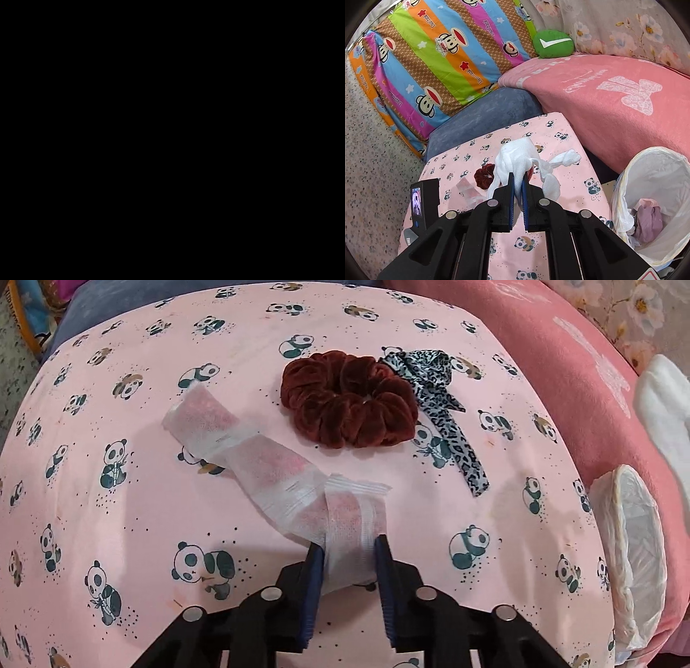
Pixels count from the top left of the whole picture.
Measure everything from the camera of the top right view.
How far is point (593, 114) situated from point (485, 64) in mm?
818

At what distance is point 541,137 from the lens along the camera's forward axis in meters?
0.37

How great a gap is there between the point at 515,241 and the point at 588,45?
118.8 centimetres

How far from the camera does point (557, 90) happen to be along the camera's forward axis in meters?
0.46

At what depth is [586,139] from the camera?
0.45 meters

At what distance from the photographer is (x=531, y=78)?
642mm

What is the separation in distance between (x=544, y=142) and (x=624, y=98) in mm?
271

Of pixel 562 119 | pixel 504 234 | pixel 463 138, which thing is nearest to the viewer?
pixel 504 234

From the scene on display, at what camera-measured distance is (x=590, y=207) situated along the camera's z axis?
18.6 cm

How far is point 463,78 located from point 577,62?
29.53 inches

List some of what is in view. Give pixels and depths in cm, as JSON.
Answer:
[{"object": "crumpled white tissue", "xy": [517, 159], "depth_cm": 13.9}, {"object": "pink blanket", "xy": [614, 103], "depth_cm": 27.9}, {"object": "blue cushion", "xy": [485, 111], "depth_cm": 70.9}, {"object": "white liner", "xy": [625, 173], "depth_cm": 18.0}]

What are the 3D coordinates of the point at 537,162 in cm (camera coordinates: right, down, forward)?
(1.9, 1.9, 13.8)

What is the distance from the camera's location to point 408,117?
0.68 meters

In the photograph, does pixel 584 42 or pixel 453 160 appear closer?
pixel 453 160

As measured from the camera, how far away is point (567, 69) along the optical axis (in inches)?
23.19

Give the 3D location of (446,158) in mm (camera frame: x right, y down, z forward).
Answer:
(-301, 57, 500)

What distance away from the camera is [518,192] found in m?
0.11

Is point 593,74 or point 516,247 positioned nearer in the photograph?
point 516,247
